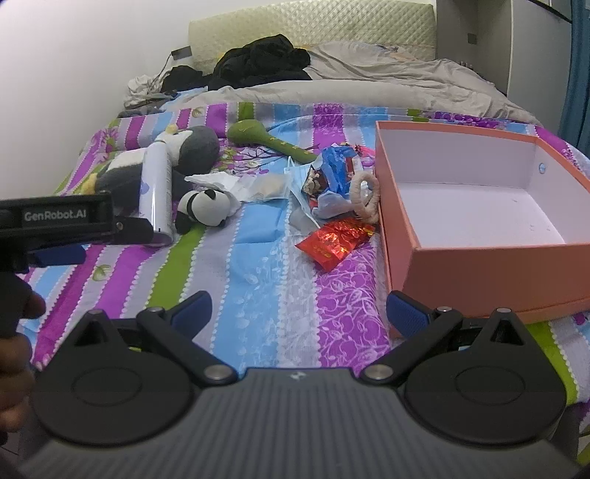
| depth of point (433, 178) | 450 millimetres |
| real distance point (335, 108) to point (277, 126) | 160 millimetres |
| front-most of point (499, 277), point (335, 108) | point (499, 277) |
